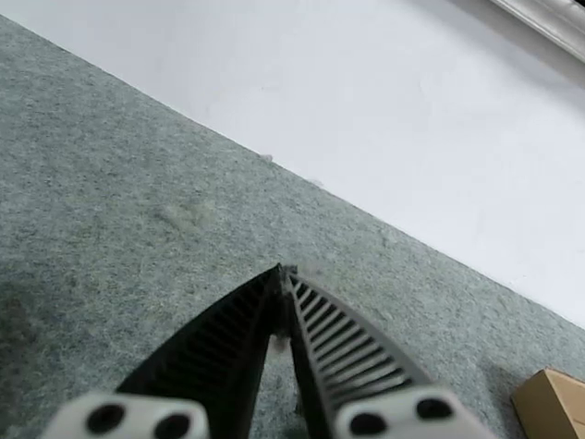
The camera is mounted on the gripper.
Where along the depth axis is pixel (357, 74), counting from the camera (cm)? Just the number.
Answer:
41.2
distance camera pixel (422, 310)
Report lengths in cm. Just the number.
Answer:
38.9
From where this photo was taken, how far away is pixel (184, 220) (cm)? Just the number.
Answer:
32.2
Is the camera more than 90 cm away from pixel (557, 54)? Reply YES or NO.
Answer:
NO
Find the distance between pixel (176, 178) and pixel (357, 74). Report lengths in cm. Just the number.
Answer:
20.4
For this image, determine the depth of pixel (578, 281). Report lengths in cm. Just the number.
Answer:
50.6
